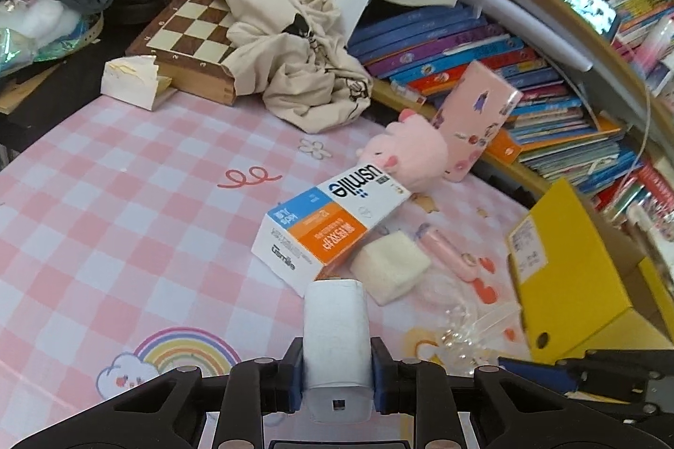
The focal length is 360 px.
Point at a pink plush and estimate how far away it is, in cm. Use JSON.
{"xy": [412, 152], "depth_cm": 33.5}
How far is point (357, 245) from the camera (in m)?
0.28
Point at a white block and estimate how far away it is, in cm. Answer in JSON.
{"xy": [391, 265], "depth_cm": 25.8}
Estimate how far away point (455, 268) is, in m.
0.33
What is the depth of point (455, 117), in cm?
41.2
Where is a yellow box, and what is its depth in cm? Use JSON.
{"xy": [588, 291], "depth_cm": 26.5}
